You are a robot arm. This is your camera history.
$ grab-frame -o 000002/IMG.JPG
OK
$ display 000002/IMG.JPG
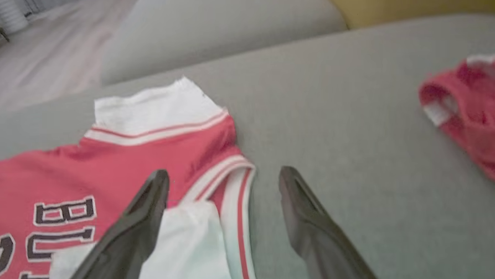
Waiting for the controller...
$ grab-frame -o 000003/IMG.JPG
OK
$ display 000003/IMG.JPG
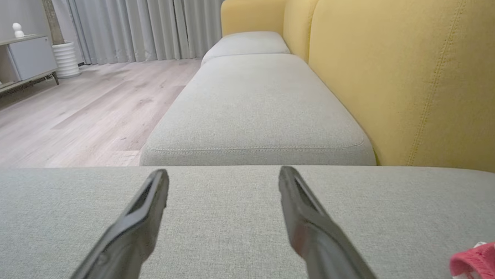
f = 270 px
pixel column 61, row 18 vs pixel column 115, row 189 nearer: pixel column 115, row 189
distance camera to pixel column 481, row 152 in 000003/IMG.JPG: 530 millimetres
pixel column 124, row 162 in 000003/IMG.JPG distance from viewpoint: 1232 millimetres
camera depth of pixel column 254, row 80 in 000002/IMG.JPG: 337 millimetres
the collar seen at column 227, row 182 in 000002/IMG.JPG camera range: 219 millimetres
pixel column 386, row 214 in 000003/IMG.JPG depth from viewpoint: 350 millimetres
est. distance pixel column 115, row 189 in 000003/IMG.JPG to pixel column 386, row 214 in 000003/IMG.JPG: 383 millimetres
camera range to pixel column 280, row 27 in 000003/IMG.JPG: 2703 millimetres
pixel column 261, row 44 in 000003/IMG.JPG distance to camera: 1954 millimetres
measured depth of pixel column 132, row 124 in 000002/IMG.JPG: 296 millimetres
